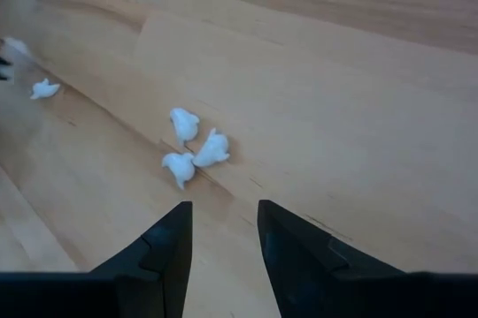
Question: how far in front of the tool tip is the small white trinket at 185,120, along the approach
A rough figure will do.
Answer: 9 cm.

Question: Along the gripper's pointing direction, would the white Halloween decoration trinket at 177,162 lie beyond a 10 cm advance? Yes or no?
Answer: No.

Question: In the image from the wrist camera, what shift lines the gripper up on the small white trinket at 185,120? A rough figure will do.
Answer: Left: 2 cm; up: 1 cm.

